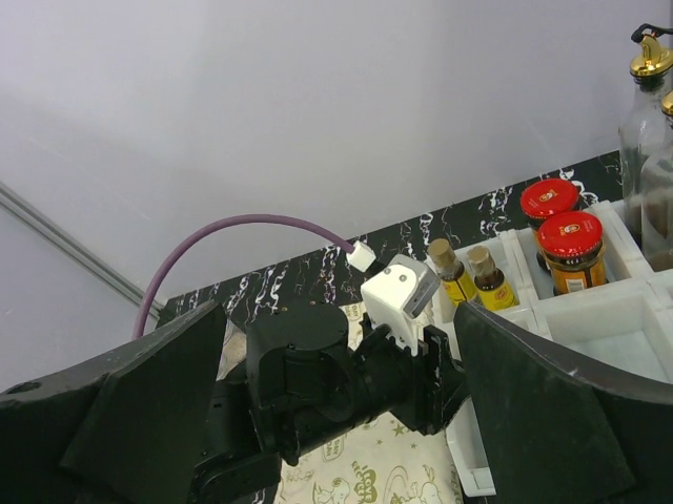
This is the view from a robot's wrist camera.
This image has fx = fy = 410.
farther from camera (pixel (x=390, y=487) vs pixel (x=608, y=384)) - Pixel (x=390, y=487)
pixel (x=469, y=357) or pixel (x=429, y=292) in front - Pixel (x=469, y=357)
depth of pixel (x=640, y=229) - 50 cm
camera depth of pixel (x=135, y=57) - 64 cm
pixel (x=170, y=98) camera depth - 69 cm
